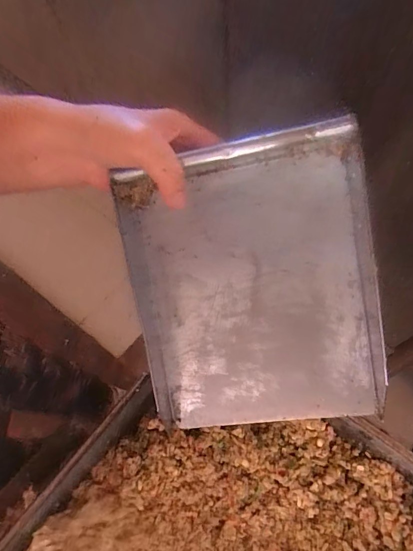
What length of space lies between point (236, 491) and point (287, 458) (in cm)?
8.0

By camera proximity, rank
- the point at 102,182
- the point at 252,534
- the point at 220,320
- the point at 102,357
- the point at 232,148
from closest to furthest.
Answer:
the point at 232,148 < the point at 102,182 < the point at 220,320 < the point at 252,534 < the point at 102,357

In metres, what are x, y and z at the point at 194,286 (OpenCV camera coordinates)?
(-0.009, 0.015, 0.378)

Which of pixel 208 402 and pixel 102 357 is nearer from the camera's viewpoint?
pixel 208 402

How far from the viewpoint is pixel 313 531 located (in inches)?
16.76

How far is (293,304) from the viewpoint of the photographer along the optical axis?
0.354 meters

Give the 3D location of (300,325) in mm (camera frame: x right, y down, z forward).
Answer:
(94, 52, 355)

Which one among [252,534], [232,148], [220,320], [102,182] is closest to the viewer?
[232,148]

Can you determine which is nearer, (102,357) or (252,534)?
(252,534)

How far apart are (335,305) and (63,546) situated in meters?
0.373

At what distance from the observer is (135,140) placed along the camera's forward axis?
29.2 centimetres

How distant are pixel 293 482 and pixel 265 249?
31.2 cm

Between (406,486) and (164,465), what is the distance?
31.2cm

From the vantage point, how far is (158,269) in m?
0.380

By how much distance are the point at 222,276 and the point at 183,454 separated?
23.4 centimetres

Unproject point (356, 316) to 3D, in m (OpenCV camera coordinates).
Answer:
(0.145, 0.041, 0.344)

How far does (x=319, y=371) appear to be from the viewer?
1.171 ft

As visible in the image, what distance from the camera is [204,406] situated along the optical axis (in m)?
0.383

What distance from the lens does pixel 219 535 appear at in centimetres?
42.4

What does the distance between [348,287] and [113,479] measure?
34.7 centimetres

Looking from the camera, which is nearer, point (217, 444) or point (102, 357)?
point (217, 444)

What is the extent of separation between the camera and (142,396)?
46.3 cm

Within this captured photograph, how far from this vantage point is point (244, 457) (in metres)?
0.428
